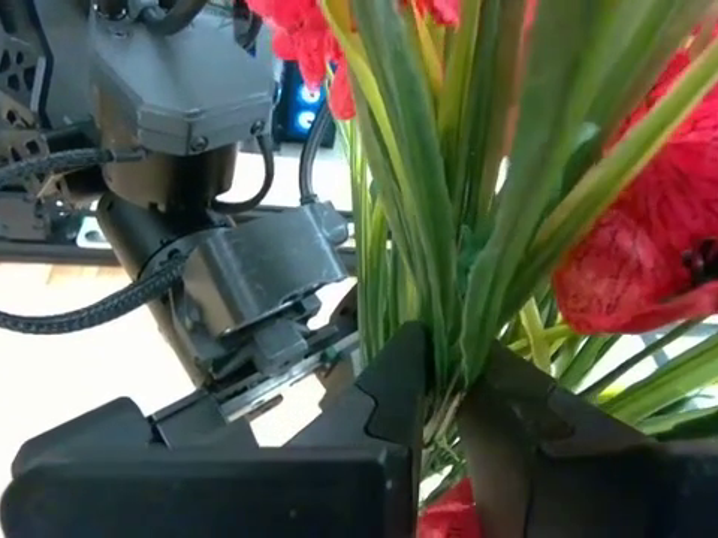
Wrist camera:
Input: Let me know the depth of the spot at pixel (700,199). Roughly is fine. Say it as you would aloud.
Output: three inches
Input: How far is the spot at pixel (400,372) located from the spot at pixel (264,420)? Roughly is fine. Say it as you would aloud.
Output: eleven inches
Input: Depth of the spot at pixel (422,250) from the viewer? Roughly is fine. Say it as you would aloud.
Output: three inches
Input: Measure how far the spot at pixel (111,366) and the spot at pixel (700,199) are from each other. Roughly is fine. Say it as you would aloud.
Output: fifteen inches
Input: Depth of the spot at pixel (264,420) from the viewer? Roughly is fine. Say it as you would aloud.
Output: fourteen inches
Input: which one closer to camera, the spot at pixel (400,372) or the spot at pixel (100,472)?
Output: the spot at pixel (100,472)
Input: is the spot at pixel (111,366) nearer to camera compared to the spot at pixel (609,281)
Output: no
